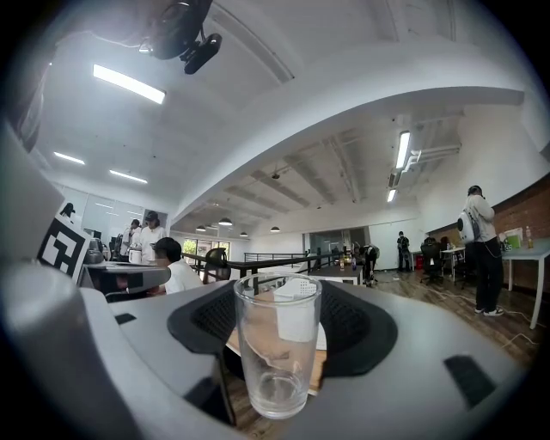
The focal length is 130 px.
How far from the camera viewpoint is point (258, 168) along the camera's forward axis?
1.646 m

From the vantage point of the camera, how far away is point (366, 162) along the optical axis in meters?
3.403

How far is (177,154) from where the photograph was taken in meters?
3.042

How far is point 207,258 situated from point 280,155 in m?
1.388

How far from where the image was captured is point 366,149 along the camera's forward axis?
2866 mm

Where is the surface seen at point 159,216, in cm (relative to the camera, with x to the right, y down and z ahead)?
(-482.5, -11.5, 419.9)

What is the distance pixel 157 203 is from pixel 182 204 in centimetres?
177.6

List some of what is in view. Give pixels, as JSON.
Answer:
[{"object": "clear glass cup", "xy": [276, 369]}]

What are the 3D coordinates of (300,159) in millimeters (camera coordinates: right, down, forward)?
(645, -1767, 3639)

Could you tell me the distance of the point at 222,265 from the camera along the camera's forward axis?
1052mm

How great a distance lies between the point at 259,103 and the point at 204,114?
4.115ft

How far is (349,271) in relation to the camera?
203.8cm

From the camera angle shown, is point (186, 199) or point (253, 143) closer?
point (253, 143)

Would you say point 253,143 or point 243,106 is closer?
point 253,143

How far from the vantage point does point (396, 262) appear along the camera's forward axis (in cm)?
445.0

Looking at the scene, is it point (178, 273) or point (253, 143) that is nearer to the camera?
point (178, 273)

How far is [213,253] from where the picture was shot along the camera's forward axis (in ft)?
3.906

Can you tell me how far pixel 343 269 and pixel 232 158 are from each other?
2666 millimetres
